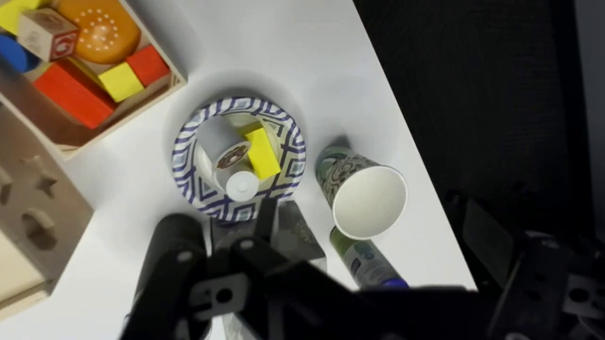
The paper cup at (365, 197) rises 11 centimeters from the table.
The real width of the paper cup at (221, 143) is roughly 4 centimeters.
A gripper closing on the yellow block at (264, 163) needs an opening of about 3 centimeters.
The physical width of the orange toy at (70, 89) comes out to 4 centimeters.
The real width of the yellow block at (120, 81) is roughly 3 centimeters.
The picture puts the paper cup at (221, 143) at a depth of 36 centimeters.
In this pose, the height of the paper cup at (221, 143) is 6 centimeters.
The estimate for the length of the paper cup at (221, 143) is 6 centimeters.
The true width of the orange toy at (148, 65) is 3 centimeters.
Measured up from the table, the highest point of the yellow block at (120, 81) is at 3 centimeters.
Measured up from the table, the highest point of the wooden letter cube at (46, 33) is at 5 centimeters.
